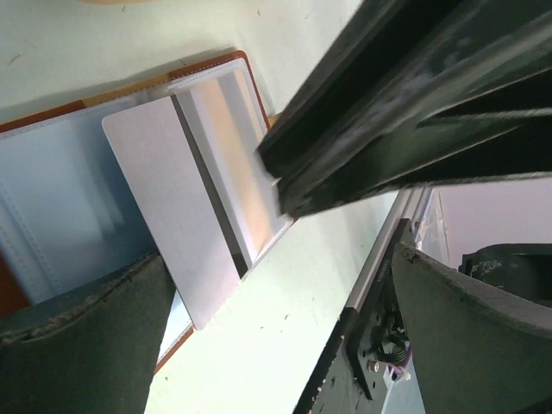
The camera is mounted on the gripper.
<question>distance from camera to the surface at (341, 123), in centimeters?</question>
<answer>about 7.7 cm</answer>
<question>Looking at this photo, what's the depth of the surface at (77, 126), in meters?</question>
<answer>about 0.120 m</answer>
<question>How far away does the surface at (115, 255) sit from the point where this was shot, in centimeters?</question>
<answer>about 12.9 cm</answer>
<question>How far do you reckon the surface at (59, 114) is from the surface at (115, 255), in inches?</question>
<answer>about 2.0 in</answer>
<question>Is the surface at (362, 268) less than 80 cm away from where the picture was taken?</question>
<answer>yes</answer>
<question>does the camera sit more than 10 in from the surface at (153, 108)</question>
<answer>no</answer>
